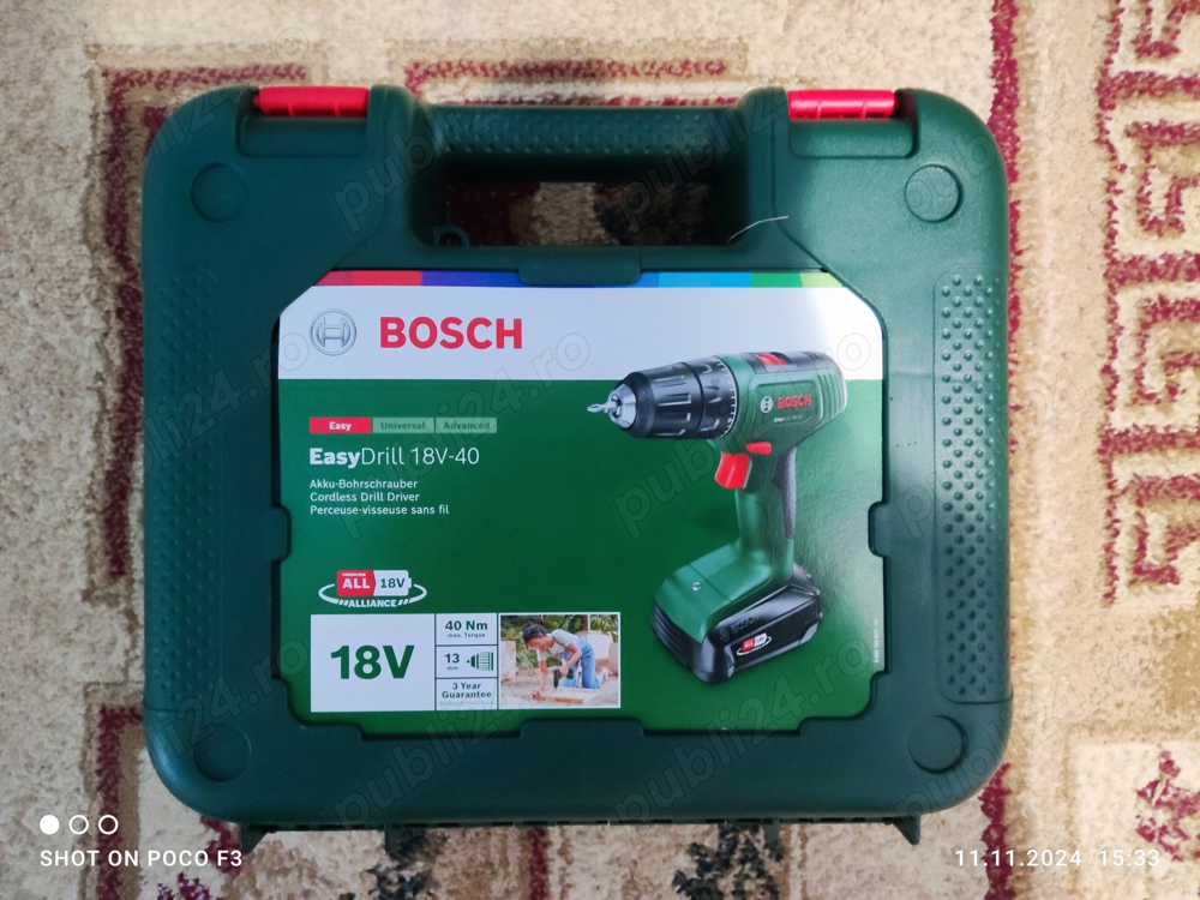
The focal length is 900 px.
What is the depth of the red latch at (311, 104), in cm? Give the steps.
Opposite edges: (253, 100), (368, 102)
Actual span ≈ 4.9 cm
Span in pixels = √((368 − 253)² + (102 − 100)²) = 115 px
Distance from the camera = focal length × actual span / span in pixels = 900 × 4.9 / 115 = 38.3 cm
